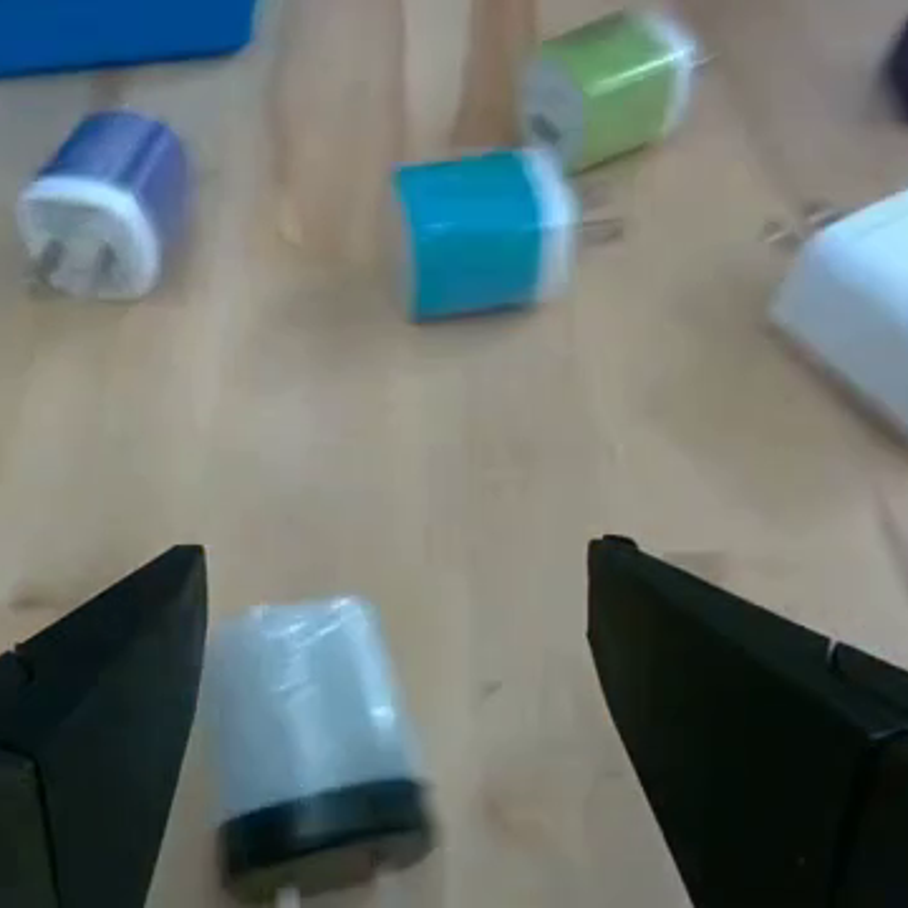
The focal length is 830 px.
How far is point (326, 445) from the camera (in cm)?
17.3
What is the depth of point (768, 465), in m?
0.166
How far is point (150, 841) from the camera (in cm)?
8.5
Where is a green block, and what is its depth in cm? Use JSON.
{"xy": [606, 81], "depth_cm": 20.2}
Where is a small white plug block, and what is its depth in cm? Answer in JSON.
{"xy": [319, 732], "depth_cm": 11.1}
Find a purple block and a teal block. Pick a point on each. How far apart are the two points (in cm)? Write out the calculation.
Purple block: pixel (102, 205), depth ≈ 17.7 cm
Teal block: pixel (480, 228), depth ≈ 17.2 cm
Difference in the image plane ≈ 8.1 cm
Depth difference = 17.7 - 17.2 = 0.5 cm
Total distance = √(difference in the image plane² + depth difference²) = √(8.1² + 0.5²) = 8.1 cm
